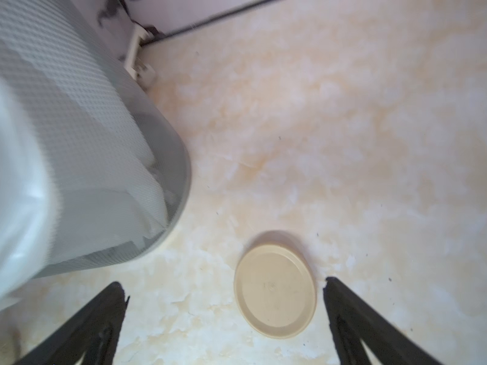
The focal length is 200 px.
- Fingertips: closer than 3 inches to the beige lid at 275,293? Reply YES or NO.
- NO
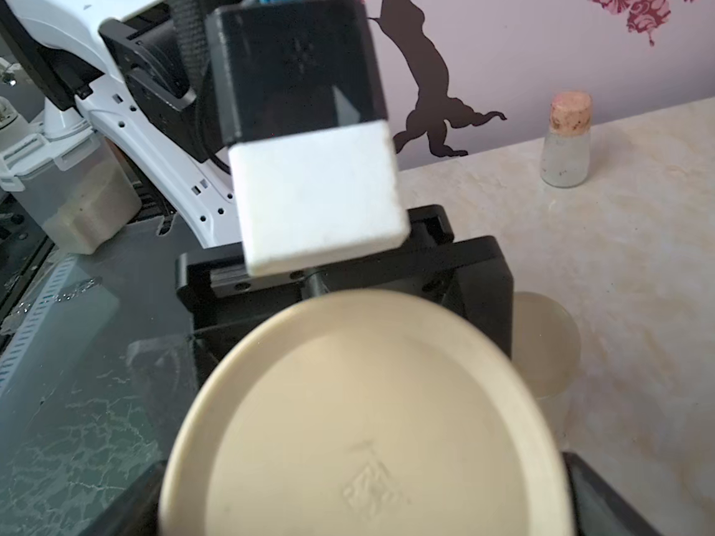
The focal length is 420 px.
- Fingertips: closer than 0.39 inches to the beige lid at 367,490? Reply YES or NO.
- NO
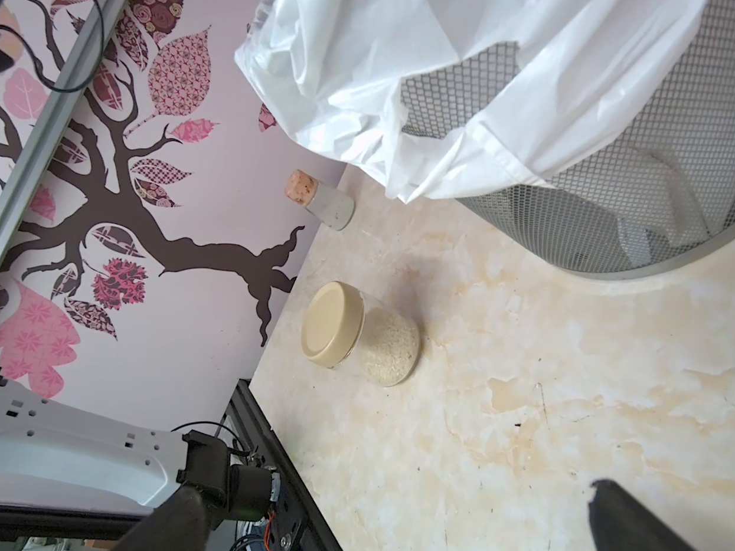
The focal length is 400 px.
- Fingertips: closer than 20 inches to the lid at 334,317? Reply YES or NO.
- YES
